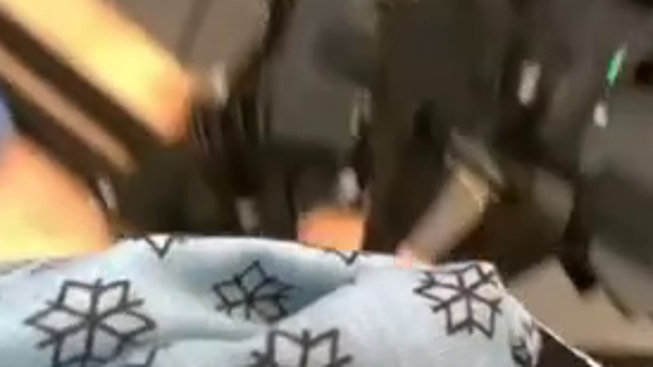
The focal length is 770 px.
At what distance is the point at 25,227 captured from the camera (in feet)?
1.764

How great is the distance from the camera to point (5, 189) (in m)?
0.551

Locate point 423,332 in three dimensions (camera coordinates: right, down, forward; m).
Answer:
(0.009, 0.014, 0.073)

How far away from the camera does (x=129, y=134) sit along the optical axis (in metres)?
0.611

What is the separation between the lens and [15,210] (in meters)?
0.542

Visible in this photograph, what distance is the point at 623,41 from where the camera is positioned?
0.302 meters

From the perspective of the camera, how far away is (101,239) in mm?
560

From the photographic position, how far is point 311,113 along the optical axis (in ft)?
1.175

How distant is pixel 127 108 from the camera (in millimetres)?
612

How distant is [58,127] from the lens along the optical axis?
1.955ft
